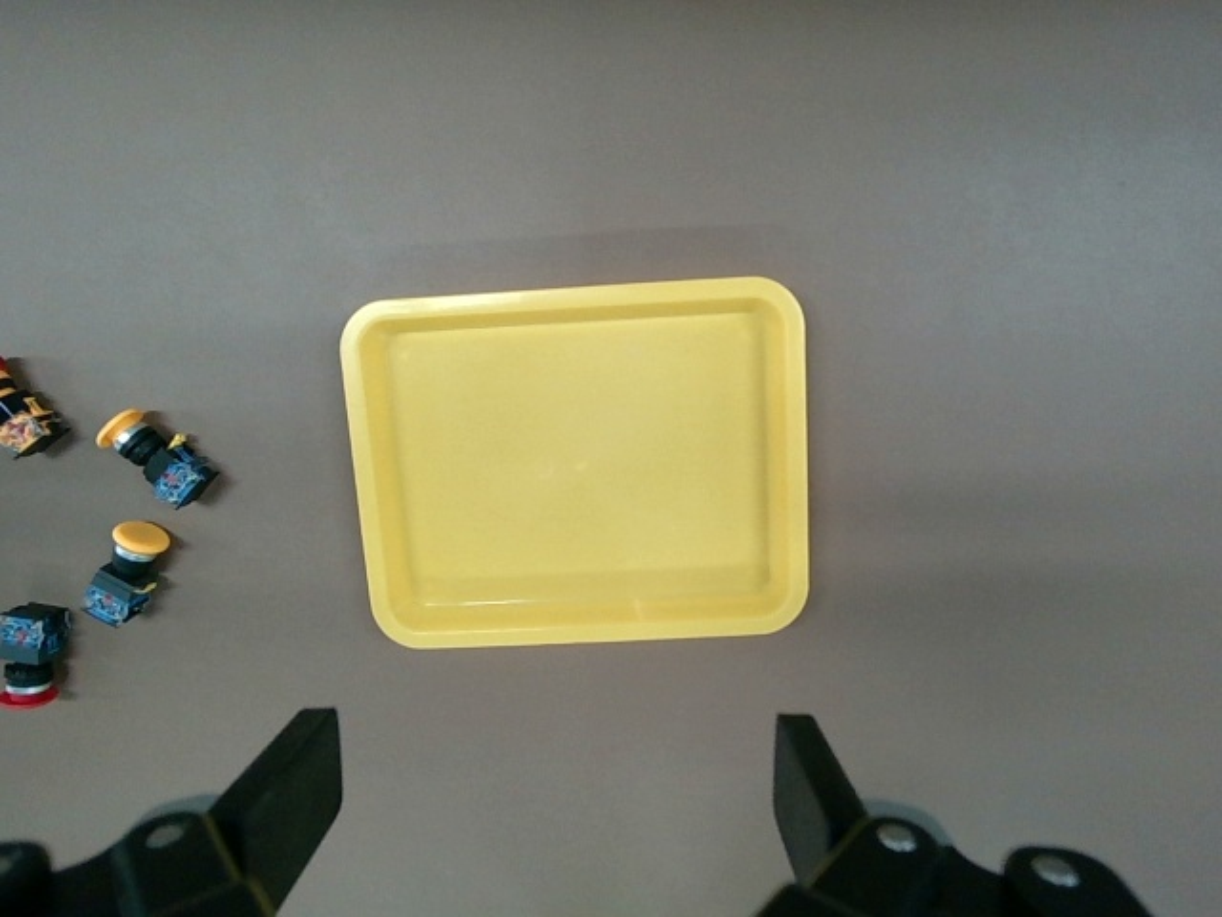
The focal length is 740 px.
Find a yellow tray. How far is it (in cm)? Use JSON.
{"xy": [585, 470], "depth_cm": 57.2}
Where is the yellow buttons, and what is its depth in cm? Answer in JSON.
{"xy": [132, 568], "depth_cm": 57.1}
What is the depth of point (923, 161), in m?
0.523
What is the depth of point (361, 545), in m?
0.589
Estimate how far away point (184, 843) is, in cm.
10.3
